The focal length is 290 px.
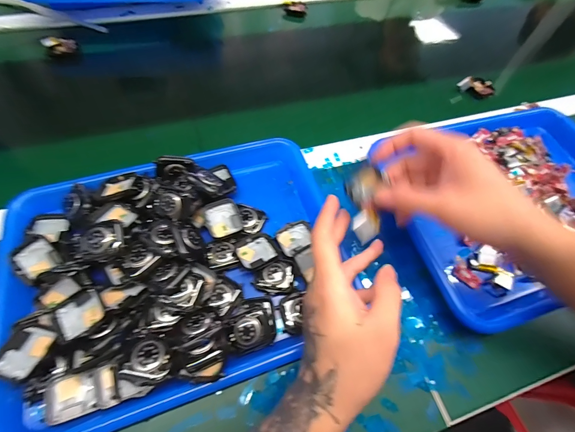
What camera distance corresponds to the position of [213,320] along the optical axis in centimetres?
26.1

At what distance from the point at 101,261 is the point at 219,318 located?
0.13m

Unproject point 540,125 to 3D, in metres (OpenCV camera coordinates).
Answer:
(0.390, -0.140, 0.443)

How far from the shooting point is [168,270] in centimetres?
27.3

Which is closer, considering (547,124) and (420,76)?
(547,124)

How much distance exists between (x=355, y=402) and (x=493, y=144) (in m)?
0.38

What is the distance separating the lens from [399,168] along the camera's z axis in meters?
0.28

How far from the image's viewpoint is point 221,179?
0.34 meters

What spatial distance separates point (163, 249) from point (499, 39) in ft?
6.54

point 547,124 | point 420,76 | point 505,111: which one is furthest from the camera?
point 420,76

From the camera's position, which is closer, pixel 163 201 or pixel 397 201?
pixel 397 201

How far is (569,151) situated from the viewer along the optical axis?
42.2cm

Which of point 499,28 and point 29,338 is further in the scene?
point 499,28

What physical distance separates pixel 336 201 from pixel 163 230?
0.570ft

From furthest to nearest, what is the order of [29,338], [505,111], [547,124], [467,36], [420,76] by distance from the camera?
1. [467,36]
2. [420,76]
3. [505,111]
4. [547,124]
5. [29,338]

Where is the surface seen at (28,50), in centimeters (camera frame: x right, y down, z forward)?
(-56.7, -36.3, 60.6)

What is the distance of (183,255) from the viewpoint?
0.915 ft

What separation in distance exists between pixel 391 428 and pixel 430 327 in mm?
102

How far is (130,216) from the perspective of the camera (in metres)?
0.29

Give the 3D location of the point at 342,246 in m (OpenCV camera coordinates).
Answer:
(0.058, 0.033, 0.309)

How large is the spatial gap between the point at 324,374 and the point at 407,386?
0.14 m

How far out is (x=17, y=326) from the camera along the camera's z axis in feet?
0.82

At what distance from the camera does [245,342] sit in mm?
268
